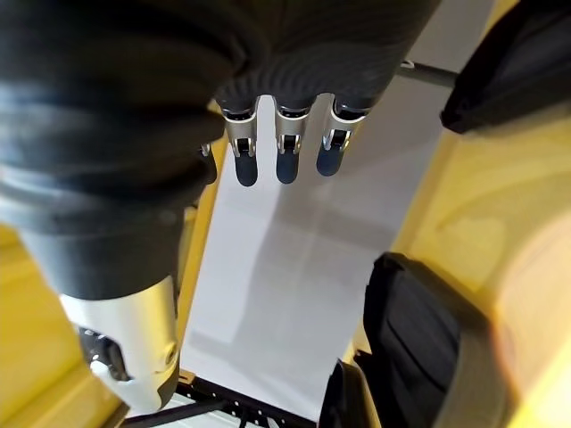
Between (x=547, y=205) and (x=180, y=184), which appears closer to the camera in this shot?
(x=180, y=184)

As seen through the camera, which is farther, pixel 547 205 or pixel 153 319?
pixel 547 205

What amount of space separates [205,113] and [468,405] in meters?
0.192

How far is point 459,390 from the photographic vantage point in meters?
0.151

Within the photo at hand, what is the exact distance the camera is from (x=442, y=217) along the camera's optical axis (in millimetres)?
296

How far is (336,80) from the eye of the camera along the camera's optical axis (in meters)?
0.084

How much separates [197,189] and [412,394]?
0.911 ft

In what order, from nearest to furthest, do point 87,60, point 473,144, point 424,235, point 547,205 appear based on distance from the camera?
point 87,60, point 547,205, point 473,144, point 424,235

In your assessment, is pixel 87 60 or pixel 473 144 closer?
pixel 87 60

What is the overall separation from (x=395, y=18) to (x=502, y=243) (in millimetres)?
201

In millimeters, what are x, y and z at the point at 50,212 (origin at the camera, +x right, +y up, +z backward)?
(-40, 3, -51)

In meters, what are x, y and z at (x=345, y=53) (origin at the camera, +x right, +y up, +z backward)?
(0.019, 0.045, -0.073)

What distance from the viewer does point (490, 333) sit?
0.161 meters

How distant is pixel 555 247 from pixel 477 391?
9.2 centimetres

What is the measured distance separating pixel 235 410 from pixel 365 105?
2.140 ft

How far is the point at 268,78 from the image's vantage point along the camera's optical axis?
0.082m

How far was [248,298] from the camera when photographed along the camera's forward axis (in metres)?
0.862

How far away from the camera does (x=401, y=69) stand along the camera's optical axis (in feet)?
2.049

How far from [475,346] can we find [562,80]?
14.6cm

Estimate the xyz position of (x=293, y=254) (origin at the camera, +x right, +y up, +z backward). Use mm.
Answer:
(58, -75, -784)

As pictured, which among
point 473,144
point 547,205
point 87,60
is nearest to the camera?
point 87,60

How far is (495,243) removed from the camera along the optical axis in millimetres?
209

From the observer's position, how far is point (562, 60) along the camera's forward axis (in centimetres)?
14.1
